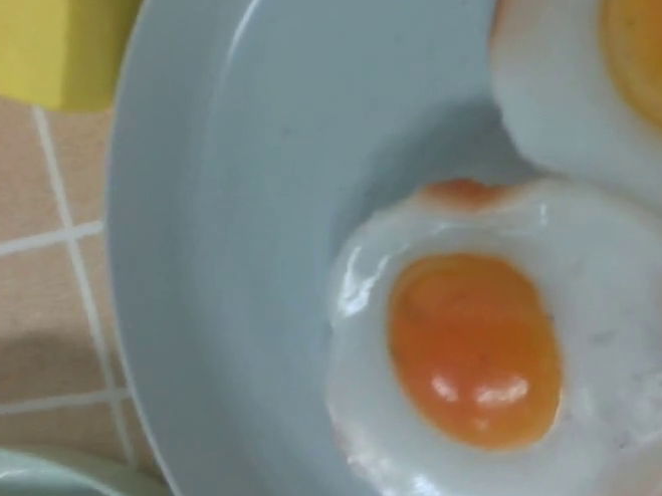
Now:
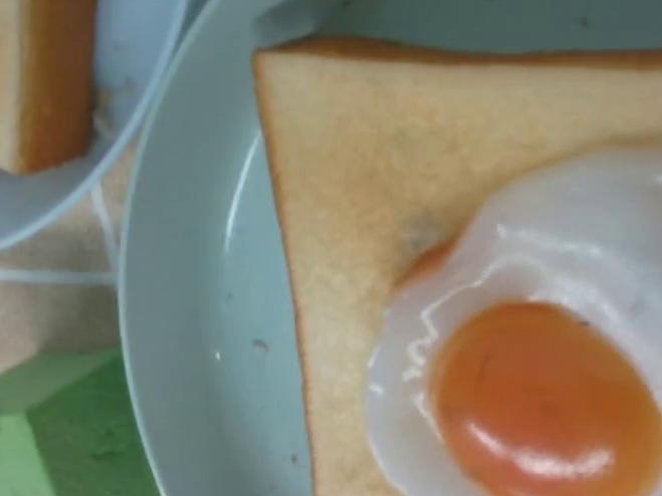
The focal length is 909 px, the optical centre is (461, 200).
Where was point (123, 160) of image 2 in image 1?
out of view
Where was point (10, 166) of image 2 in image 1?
out of view
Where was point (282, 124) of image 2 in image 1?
out of view
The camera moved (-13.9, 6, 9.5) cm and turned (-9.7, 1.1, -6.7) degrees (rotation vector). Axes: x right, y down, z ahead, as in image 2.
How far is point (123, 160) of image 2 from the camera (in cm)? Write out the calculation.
Match in image 1: out of view, so can't triangulate
Estimated depth ≈ 19.2 cm
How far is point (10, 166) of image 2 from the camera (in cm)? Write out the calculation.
Match in image 1: out of view, so can't triangulate
Estimated depth ≈ 17.8 cm
